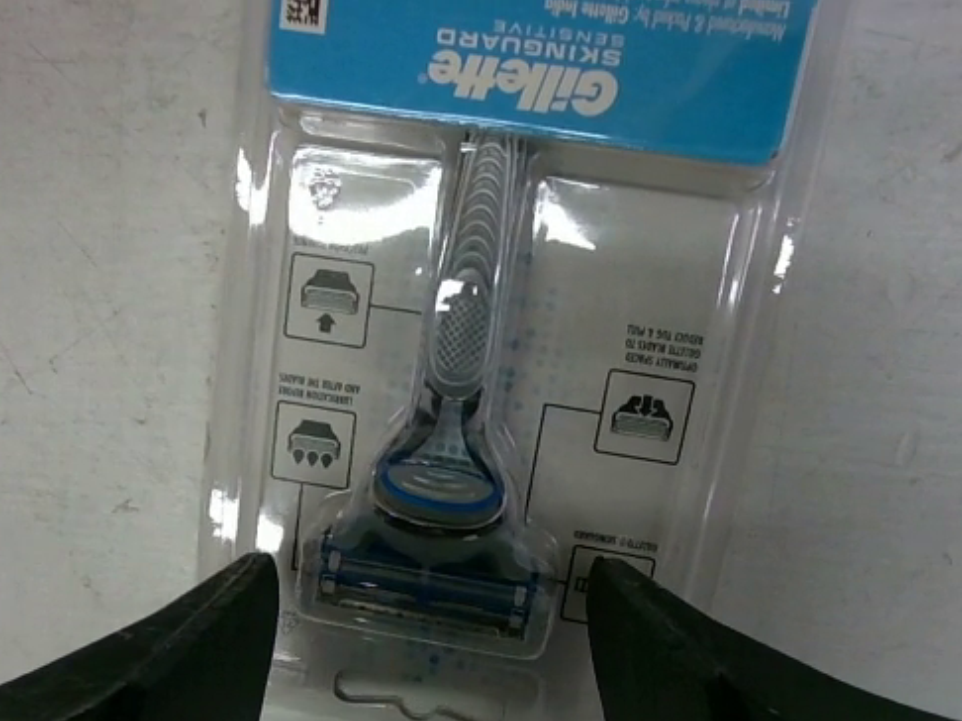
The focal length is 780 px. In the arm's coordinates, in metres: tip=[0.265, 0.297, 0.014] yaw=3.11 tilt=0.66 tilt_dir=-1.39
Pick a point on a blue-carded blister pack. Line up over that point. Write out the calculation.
Blue-carded blister pack: pixel (513, 220)
Going straight down, the gripper lands at: (418, 563)
Error right in the image ~ 0.016 m
Error up in the image ~ 0.063 m
Image right, in the arm's axes = (cos(yaw), sin(yaw)) = (cos(3.11), sin(3.11)) = (-1.000, 0.032)
Image up, in the arm's axes = (-sin(yaw), cos(yaw)) = (-0.032, -1.000)
Move = error right * image right + error up * image up = 0.016 * (-1.000, 0.032) + 0.063 * (-0.032, -1.000) = (-0.018, -0.062) m
Goal = tip + move = (0.265, 0.297) + (-0.018, -0.062) = (0.247, 0.235) m
Length of the move = sqrt((-0.018)**2 + (-0.062)**2) = 0.065 m
Lined up before moving (within 0.02 m)? 0.065 >= 0.02, so no
